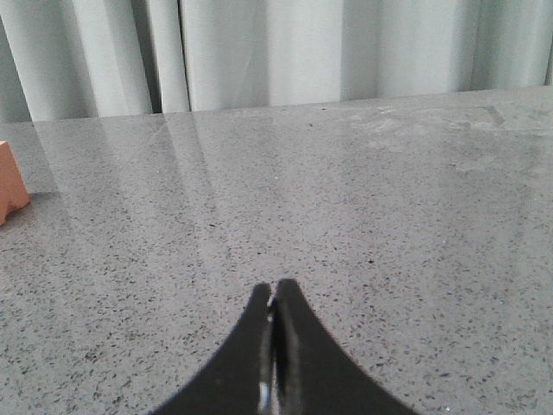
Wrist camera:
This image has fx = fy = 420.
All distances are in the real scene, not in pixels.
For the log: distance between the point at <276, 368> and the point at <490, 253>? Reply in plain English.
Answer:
The estimated distance from the point at <490, 253> to the point at <276, 368> is 222mm.
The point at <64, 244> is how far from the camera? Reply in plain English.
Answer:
The camera's distance to the point at <64, 244> comes out to 325mm.
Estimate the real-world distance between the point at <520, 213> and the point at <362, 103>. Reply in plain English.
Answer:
Measured in 3D, the distance from the point at <520, 213> to the point at <362, 103> is 351mm.
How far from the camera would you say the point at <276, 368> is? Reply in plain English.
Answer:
The depth of the point at <276, 368> is 96mm.
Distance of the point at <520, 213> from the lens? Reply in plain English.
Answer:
From where the picture was taken, the point at <520, 213> is about 313mm away.
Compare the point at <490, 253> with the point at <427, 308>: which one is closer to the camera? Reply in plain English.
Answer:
When the point at <490, 253> and the point at <427, 308> are compared by distance to the camera, the closer is the point at <427, 308>.
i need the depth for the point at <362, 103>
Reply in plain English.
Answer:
The point at <362, 103> lies at roughly 627mm from the camera.
